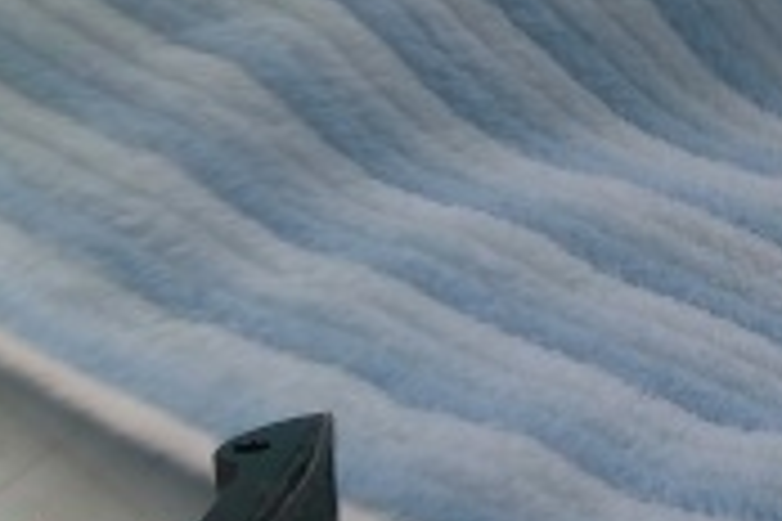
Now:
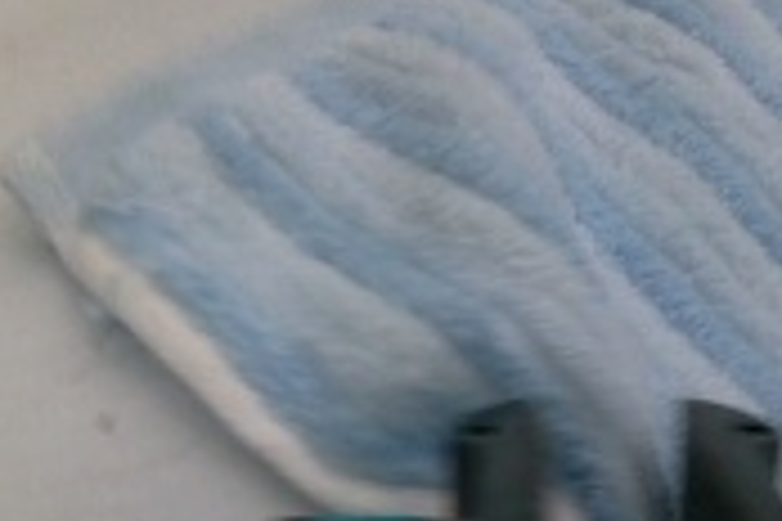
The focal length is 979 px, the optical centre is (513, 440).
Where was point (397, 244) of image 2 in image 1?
out of view
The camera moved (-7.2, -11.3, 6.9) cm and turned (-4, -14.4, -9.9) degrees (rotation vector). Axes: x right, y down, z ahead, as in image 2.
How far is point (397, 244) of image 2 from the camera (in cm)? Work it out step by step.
Same point in image 1: out of view, so can't triangulate
Depth by eye ~ 12.1 cm
